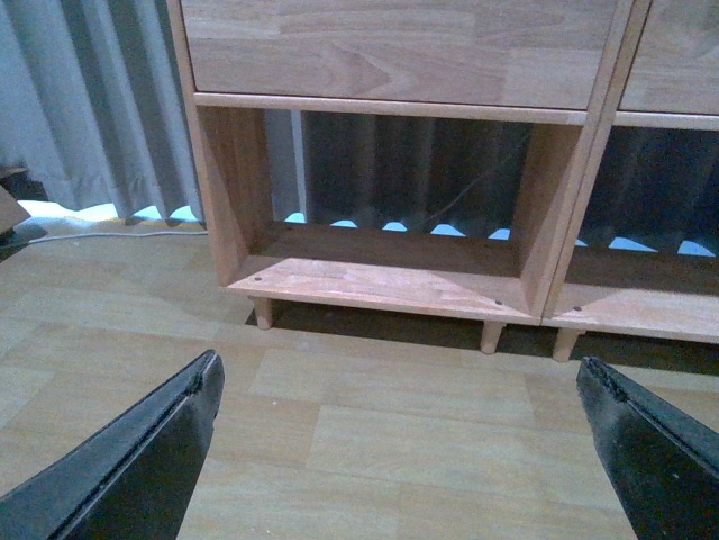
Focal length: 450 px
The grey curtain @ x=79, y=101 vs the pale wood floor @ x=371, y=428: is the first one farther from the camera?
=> yes
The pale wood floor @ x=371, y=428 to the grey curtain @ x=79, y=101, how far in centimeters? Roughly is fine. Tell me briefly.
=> About 106 centimetres, straight-line.
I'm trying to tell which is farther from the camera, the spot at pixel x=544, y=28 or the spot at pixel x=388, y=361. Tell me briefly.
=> Probably the spot at pixel x=388, y=361.
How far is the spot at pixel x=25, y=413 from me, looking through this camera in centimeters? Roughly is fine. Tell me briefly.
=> Estimated at 73 centimetres.
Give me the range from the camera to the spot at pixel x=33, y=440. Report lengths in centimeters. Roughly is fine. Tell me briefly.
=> Roughly 69 centimetres from the viewpoint.
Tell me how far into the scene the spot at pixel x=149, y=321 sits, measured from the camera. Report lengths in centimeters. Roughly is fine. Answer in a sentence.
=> The spot at pixel x=149, y=321 sits about 94 centimetres away.
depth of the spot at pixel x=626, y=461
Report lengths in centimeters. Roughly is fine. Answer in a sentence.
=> It's 9 centimetres away.
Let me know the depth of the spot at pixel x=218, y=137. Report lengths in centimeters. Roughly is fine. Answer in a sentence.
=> Its depth is about 74 centimetres.
